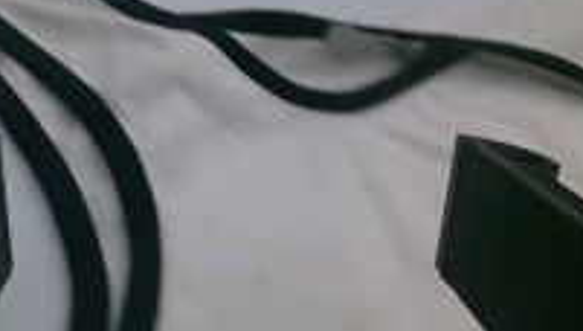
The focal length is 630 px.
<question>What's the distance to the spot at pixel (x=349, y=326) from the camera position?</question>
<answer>168 mm</answer>
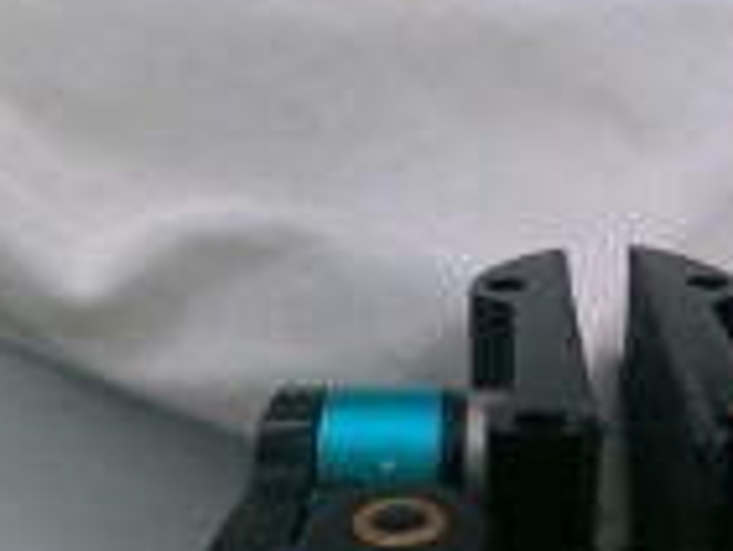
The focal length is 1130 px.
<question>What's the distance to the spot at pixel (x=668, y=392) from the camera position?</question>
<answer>90 mm</answer>
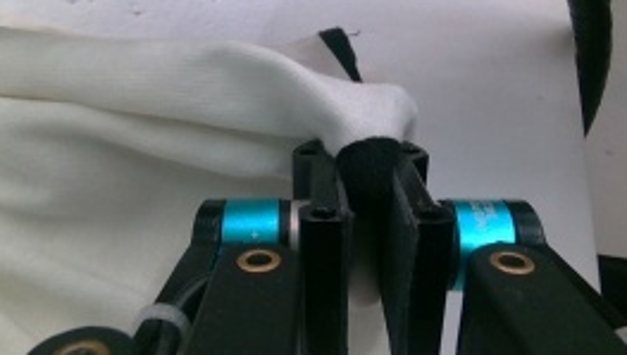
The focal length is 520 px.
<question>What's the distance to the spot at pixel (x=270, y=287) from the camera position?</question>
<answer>68 mm</answer>
